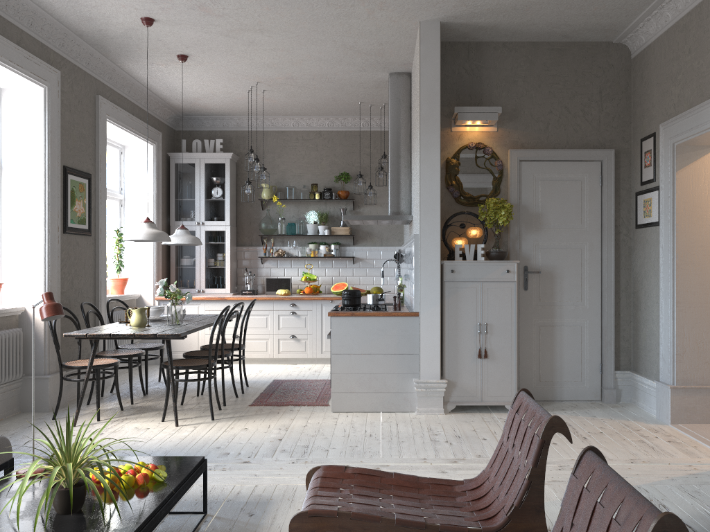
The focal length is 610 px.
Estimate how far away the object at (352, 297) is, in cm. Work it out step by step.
Edge pixels: (341, 298), (361, 298)
True size ≈ 17.4 cm
Size in the image = 361 - 341 = 20 px
Depth = focal length * true size / size in the image = 610 * 17.4 / 20 = 530.7 cm
